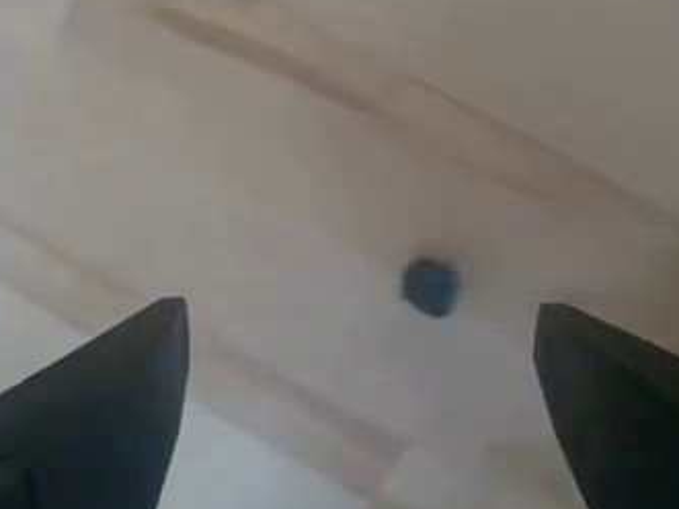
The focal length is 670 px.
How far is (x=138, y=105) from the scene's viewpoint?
0.183 meters

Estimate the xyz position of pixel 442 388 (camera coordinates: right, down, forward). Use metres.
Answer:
(0.029, 0.038, 0.194)

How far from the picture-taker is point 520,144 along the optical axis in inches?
6.57

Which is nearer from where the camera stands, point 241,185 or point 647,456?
point 647,456

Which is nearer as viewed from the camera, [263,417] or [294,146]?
[294,146]

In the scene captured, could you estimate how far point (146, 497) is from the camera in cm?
8.4

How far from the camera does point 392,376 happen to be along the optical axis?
196 mm

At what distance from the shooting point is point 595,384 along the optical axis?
3.47 inches

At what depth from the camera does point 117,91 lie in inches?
7.21

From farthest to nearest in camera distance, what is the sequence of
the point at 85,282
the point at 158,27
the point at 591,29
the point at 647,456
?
1. the point at 85,282
2. the point at 158,27
3. the point at 591,29
4. the point at 647,456

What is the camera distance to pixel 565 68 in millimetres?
158

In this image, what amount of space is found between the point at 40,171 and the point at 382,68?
0.109 m

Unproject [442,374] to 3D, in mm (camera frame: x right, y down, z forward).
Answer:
(29, 34, 193)

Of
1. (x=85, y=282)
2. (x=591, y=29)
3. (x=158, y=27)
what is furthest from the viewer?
(x=85, y=282)

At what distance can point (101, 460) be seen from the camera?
0.224 ft

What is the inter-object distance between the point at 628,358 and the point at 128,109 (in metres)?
0.150

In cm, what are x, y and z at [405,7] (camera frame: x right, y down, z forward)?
(1.6, -6.1, 16.1)

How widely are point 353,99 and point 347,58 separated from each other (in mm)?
11

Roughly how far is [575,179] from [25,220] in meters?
0.163

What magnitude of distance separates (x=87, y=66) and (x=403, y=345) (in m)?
0.120

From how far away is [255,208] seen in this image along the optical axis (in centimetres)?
18.7

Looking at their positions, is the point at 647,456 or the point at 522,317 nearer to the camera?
the point at 647,456

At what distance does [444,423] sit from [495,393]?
0.018 m
